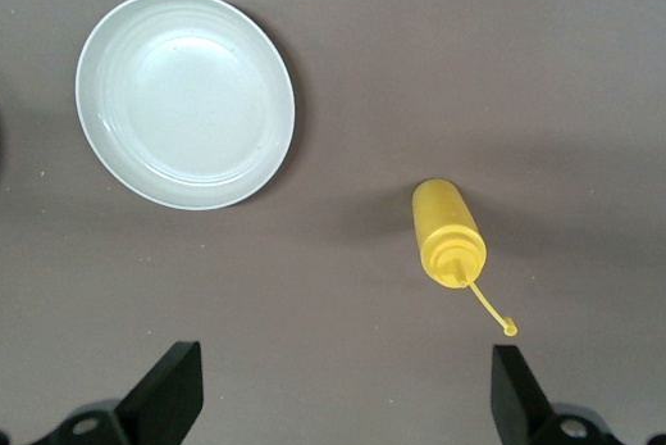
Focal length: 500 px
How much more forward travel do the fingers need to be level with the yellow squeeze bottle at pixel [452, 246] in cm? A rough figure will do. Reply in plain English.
The remaining forward travel before the fingers are even with the yellow squeeze bottle at pixel [452, 246] is 18 cm.

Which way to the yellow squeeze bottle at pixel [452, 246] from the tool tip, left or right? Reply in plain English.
In this image, the yellow squeeze bottle at pixel [452, 246] sits on the gripper's right.

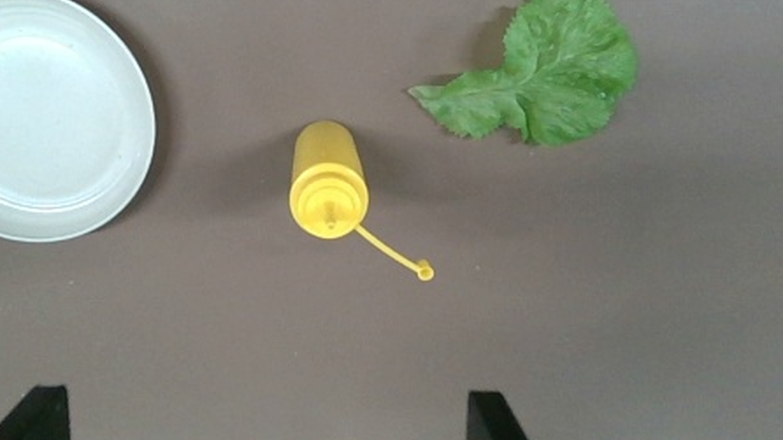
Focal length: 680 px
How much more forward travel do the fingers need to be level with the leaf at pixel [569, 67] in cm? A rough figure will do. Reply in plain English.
The remaining forward travel before the fingers are even with the leaf at pixel [569, 67] is 36 cm.

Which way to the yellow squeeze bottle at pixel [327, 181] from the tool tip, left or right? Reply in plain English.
In this image, the yellow squeeze bottle at pixel [327, 181] sits on the gripper's right.

